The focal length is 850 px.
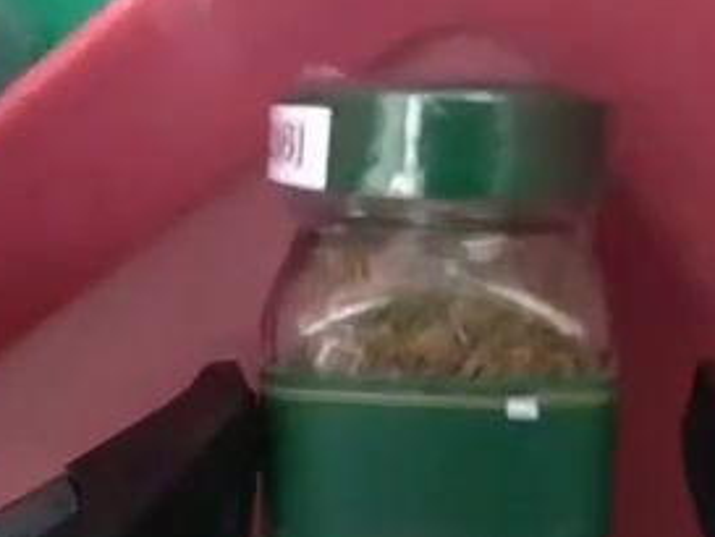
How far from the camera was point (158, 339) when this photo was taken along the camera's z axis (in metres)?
0.138

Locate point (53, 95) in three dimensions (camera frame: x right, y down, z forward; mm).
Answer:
(-36, -21, 101)

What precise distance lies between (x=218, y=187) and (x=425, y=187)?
0.054 meters

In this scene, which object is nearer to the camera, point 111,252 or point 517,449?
point 517,449

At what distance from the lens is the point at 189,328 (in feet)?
0.450

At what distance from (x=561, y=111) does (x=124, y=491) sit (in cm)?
5.6

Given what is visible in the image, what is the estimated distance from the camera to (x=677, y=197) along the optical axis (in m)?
0.124

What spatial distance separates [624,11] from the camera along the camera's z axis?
11.6 centimetres

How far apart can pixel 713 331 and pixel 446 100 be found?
0.218 feet

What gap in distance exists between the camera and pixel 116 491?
0.071m

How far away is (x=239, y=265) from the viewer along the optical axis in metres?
0.135

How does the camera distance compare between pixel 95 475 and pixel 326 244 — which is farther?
pixel 326 244

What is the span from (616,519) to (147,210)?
0.089 m

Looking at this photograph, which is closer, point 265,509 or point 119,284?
point 265,509

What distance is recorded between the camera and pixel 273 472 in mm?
95

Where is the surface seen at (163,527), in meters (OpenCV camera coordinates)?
(-0.016, 0.022, 0.072)

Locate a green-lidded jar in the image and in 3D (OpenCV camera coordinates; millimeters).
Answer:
(438, 409), at (8, 14, 86)

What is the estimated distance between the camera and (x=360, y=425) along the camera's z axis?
8.7 centimetres
